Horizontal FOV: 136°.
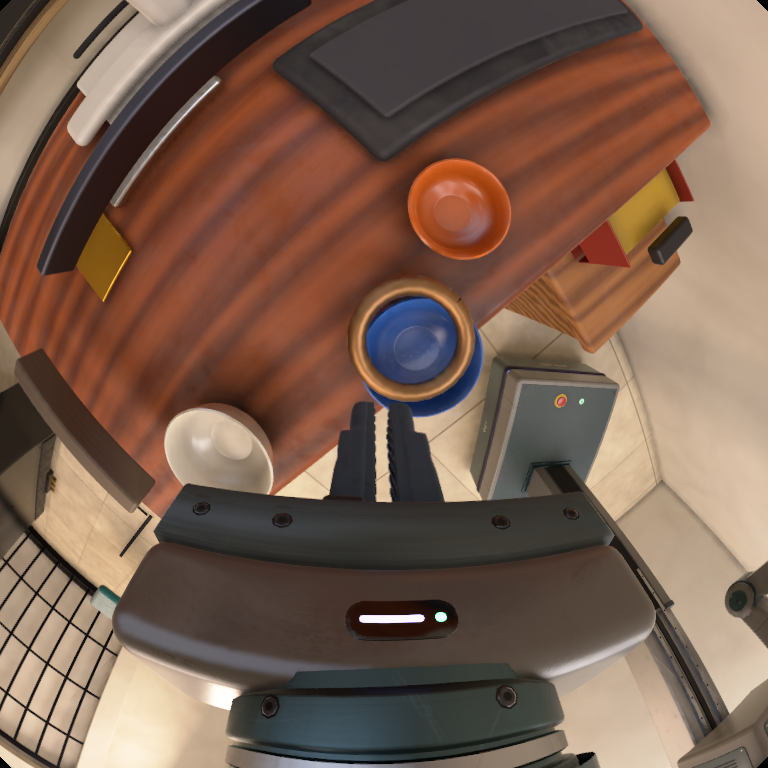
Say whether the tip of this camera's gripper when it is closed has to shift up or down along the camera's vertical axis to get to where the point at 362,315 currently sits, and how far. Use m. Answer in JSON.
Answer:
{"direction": "up", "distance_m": 0.070}

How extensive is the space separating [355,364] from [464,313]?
9.6 centimetres

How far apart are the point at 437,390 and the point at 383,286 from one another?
96mm

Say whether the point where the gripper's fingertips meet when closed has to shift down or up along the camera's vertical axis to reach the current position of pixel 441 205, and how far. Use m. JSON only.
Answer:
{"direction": "up", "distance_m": 0.181}

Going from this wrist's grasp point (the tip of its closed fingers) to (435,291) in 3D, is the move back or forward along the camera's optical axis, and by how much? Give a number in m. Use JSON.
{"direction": "forward", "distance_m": 0.074}

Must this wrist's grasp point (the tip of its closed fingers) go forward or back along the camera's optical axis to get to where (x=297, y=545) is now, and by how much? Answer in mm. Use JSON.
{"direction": "back", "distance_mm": 104}

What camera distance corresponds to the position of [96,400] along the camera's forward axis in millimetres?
325

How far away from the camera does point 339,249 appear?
28.0 centimetres

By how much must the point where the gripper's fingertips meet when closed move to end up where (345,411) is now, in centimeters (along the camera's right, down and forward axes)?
(-3.9, 1.1, 17.7)

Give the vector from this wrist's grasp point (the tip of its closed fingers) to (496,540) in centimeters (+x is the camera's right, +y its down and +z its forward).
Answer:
(2.6, 1.7, -10.0)

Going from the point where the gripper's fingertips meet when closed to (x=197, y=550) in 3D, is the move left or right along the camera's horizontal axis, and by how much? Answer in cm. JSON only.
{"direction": "left", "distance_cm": 3.7}

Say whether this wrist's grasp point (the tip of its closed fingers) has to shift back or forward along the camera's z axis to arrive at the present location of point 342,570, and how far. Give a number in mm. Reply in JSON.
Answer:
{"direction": "back", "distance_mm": 108}

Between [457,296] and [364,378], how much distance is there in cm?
10.0

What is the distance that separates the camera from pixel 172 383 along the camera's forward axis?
0.321 meters

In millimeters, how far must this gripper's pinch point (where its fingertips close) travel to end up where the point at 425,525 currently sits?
97

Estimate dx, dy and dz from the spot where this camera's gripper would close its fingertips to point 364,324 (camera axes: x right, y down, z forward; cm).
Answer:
(-1.3, -6.4, 8.3)

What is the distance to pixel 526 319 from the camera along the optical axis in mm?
1094

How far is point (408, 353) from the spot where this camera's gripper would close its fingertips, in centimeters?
15.8

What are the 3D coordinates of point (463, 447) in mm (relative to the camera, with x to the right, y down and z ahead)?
(327, 261, 1282)

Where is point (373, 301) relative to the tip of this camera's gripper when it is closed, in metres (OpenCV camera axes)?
(-0.006, -0.081, 0.076)
